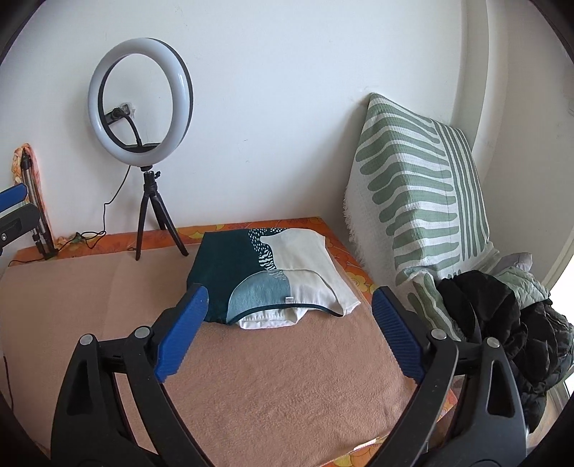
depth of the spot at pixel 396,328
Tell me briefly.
I'd estimate 82 millimetres.
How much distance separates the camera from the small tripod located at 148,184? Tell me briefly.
I'd say 386 millimetres.
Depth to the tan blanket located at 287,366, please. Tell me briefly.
About 297 millimetres.
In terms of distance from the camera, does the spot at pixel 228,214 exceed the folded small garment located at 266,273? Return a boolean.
True
